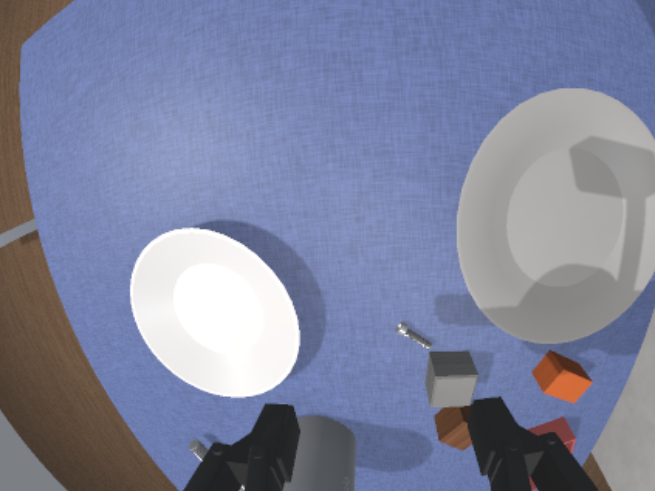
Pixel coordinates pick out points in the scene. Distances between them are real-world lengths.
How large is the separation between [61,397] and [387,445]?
2611 mm

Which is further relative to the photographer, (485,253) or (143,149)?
(143,149)

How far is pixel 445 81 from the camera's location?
0.174 m

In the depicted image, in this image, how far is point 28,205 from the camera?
1.179 metres

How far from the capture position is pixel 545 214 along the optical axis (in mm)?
184

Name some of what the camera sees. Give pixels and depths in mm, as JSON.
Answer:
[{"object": "cube", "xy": [451, 378], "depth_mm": 201}, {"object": "can", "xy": [321, 487], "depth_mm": 195}, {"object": "bolt", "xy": [412, 335], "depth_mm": 222}, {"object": "block", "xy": [454, 426], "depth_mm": 221}, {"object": "plate", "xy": [214, 313], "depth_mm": 242}]

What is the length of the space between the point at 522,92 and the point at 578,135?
47 mm

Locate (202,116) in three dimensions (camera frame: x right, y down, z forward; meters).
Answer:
(-0.087, -0.088, 0.201)

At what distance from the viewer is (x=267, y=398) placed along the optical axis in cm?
27.0

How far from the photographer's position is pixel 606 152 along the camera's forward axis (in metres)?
0.160

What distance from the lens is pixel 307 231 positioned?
21.6 cm

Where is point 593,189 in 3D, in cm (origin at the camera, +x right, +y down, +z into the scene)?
(18.3, -4.8, 17.2)

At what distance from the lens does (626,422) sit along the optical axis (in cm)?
33.1

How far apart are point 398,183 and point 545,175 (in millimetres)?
100

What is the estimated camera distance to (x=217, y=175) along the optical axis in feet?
0.696

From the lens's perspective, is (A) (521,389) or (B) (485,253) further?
(A) (521,389)

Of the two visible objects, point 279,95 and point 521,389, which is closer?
point 279,95

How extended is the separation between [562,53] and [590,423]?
0.381 m
